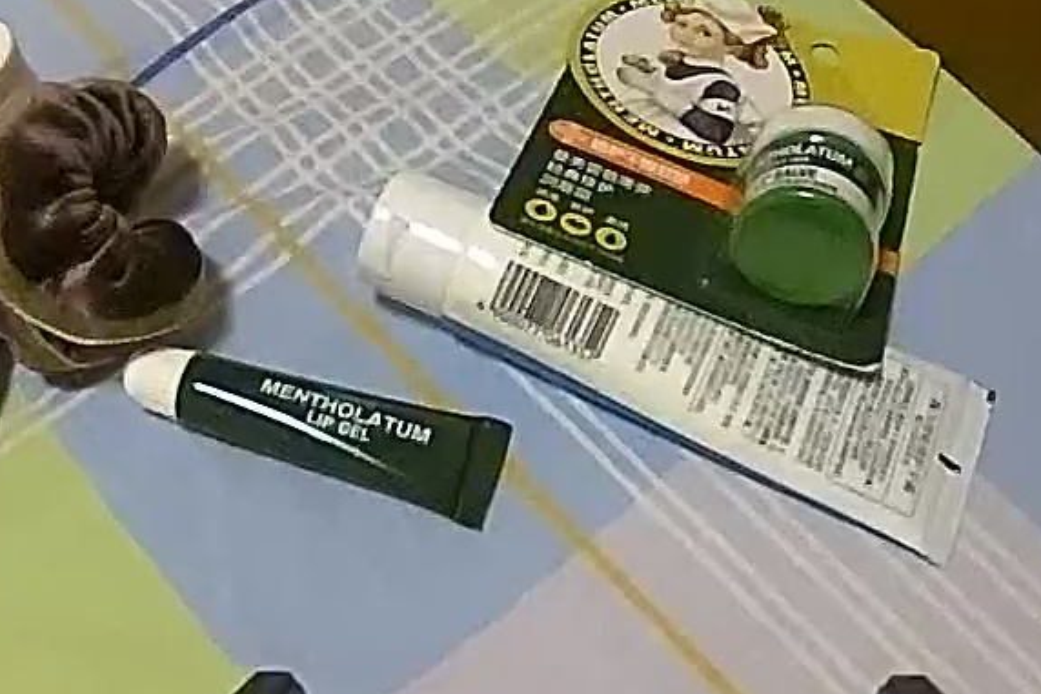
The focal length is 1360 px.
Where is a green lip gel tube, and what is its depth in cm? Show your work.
Position in the image: (437, 461)
Opposite edges: (135, 357), (499, 478)
Size in pixels = √((499 - 135)² + (478 - 357)²) = 384 px
Actual size ≈ 8.3 cm
Distance from the camera = focal length × actual size / size in pixels = 1360 × 8.3 / 384 = 29.4 cm
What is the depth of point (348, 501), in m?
0.282
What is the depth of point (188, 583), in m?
0.271
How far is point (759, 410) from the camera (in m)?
0.280
